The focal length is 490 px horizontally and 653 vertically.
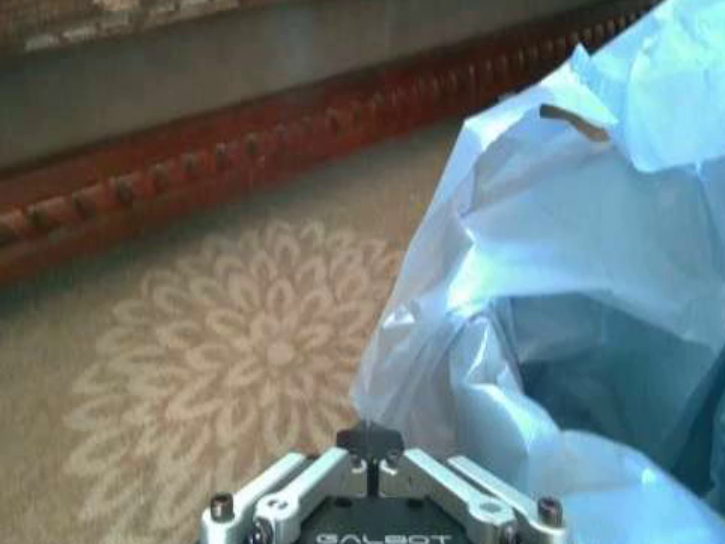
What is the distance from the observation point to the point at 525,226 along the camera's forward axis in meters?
0.21

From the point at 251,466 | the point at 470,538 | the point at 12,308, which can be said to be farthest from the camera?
the point at 12,308

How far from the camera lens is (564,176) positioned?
213 mm

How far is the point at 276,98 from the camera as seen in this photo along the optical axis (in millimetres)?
616

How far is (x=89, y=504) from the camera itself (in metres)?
0.42

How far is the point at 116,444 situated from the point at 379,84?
0.48 metres

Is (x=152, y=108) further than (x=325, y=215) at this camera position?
No

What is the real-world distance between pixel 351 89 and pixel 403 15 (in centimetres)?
11.0

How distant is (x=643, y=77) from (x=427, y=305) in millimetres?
111

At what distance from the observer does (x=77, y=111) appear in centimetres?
48.7

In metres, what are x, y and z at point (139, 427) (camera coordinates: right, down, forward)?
(-0.222, 0.116, 0.474)

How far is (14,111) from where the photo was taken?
1.485 feet

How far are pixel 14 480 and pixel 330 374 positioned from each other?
307 millimetres

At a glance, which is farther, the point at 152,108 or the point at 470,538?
the point at 152,108

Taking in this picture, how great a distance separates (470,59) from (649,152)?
25.03 inches

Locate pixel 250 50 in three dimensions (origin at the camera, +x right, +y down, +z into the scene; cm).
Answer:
(-13.2, -19.5, 57.1)

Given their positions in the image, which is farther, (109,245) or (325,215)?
(325,215)

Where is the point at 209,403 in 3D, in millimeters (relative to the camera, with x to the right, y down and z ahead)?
(-157, 101, 496)

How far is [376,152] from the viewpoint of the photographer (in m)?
0.89

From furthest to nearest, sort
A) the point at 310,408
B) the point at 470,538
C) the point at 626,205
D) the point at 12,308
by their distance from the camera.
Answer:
1. the point at 12,308
2. the point at 310,408
3. the point at 626,205
4. the point at 470,538

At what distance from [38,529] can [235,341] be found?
0.23 meters

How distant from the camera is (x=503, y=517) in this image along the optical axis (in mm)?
126

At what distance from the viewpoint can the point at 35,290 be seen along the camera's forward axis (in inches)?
23.76
